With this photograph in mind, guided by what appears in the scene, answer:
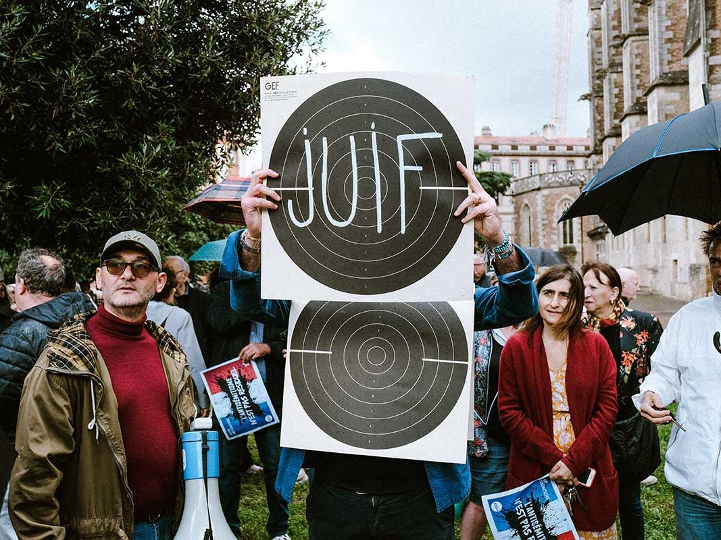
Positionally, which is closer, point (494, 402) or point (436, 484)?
point (436, 484)

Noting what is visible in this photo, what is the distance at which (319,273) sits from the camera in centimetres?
236

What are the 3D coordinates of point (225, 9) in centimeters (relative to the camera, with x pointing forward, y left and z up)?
(642, 127, 245)

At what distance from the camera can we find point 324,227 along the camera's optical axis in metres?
2.36

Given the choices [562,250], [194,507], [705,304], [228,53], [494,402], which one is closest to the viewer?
[194,507]

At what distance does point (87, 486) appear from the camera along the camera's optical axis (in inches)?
96.5

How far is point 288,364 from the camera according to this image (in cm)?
249

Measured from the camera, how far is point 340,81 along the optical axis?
230cm

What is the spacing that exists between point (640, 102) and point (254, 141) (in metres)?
28.7

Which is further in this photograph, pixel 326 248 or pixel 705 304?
pixel 705 304

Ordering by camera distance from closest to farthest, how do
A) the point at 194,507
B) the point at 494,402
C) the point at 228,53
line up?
1. the point at 194,507
2. the point at 494,402
3. the point at 228,53

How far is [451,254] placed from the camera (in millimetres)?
2272

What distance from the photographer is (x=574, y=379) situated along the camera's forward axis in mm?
3719

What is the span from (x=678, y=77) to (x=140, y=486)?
27683 millimetres

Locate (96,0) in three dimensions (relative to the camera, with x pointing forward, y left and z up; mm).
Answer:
(5581, 2154, 2207)

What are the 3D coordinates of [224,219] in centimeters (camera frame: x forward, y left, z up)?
(717, 143, 53)

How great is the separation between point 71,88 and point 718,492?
510cm

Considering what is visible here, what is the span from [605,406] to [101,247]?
447 centimetres

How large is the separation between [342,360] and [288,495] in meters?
0.56

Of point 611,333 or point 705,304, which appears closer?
point 705,304

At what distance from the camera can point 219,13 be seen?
21.3 feet

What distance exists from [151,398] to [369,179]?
1246mm

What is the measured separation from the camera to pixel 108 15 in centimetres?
583
